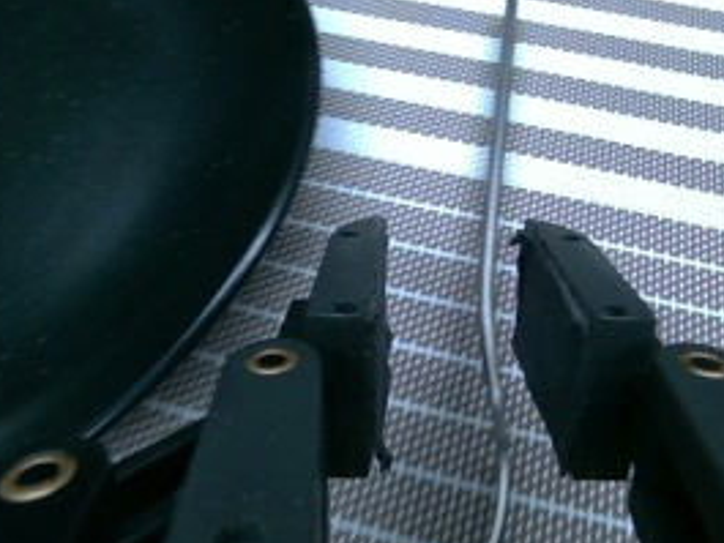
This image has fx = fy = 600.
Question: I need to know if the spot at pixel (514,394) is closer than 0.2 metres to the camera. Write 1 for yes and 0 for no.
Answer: 1

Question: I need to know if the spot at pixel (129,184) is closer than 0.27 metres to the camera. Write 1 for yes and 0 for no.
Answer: 1

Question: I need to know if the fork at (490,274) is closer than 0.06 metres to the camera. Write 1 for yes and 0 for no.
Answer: 0

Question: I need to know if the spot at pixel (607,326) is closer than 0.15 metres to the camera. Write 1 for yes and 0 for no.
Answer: 1

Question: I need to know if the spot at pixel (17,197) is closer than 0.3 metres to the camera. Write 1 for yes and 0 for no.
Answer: 1

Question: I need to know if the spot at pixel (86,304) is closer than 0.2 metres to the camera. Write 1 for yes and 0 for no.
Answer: 1

